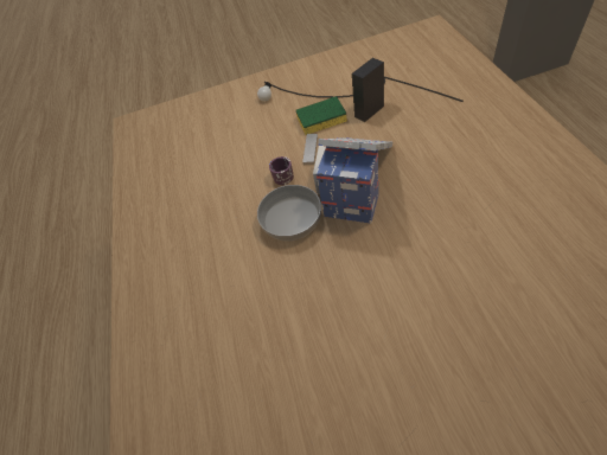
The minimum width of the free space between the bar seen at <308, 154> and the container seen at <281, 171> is 3 centimetres.
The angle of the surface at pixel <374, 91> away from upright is 0 deg.
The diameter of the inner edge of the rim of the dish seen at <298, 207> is 12 centimetres.
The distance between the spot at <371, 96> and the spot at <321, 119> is 11 centimetres.
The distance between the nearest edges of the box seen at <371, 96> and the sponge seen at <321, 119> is 2 centimetres.
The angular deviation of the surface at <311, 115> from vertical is 90 deg.
